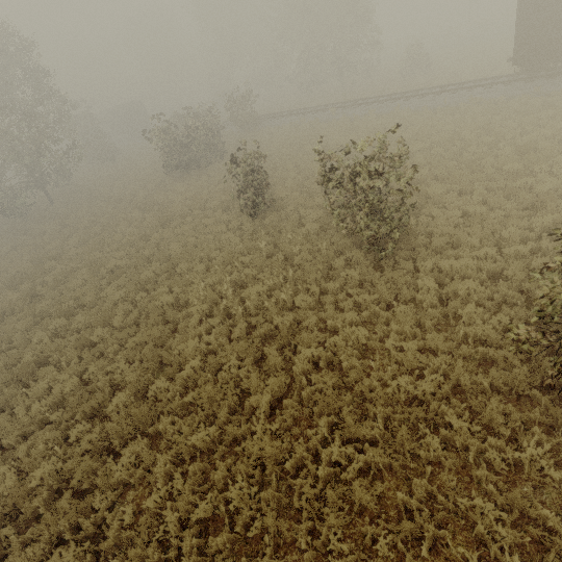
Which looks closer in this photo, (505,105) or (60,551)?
(60,551)

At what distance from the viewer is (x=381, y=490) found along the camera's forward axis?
236 inches

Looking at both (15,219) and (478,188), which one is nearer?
(478,188)

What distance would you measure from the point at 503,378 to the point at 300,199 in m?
10.9

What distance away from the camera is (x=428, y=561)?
5.19m

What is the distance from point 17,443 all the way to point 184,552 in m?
6.26

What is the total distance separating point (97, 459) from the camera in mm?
7895

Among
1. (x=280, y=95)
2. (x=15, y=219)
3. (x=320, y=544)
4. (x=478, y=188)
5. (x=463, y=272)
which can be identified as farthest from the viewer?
(x=280, y=95)

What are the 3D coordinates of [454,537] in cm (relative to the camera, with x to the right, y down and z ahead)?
(262, 385, 531)

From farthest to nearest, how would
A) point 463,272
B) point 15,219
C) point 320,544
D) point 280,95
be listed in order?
point 280,95 → point 15,219 → point 463,272 → point 320,544

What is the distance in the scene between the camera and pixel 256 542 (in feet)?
19.7

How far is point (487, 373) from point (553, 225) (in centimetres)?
548

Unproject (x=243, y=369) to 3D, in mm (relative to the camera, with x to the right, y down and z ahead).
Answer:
(-953, 2196, 8524)

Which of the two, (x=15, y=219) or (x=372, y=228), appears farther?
(x=15, y=219)

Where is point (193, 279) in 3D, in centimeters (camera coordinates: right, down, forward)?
(-320, -10, 1216)

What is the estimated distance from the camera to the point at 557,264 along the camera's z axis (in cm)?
598

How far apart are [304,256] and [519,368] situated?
6.68 m

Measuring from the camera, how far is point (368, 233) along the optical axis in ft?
32.3

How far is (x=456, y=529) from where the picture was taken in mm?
5371
